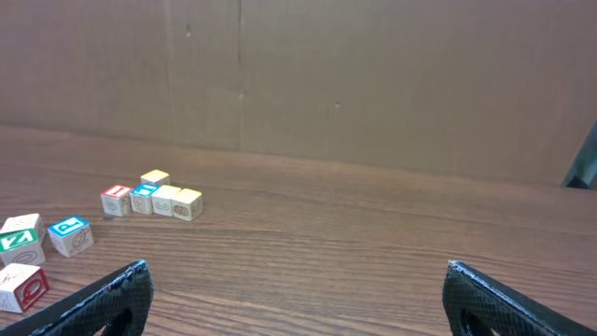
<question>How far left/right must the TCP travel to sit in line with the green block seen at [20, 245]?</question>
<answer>28.6 cm left</answer>
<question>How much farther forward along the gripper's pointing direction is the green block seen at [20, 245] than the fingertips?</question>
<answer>~17.5 cm</answer>
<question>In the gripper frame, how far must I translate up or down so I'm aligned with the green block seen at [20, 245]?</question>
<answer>13.1 cm down</answer>
